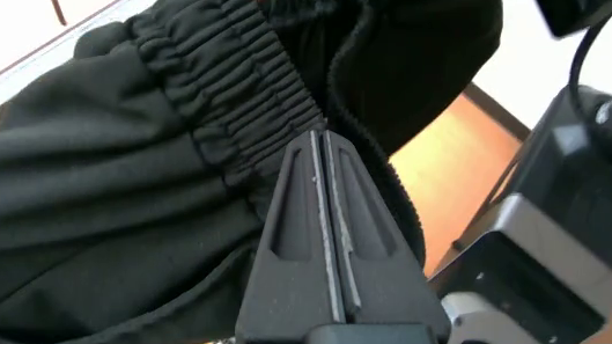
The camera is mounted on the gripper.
From the viewpoint of this photo, pixel (566, 110) is 17.8 inches away.
The Euclidean distance from pixel (598, 227) to pixel (561, 293) measures 3.2 inches.
The distance between the lens and pixel (471, 117) is 57.7 inches.
The vector from pixel (457, 118) to pixel (471, 339) has a length of 47.2 inches.
Looking through the camera, pixel (471, 339) is about 15.0 inches away.
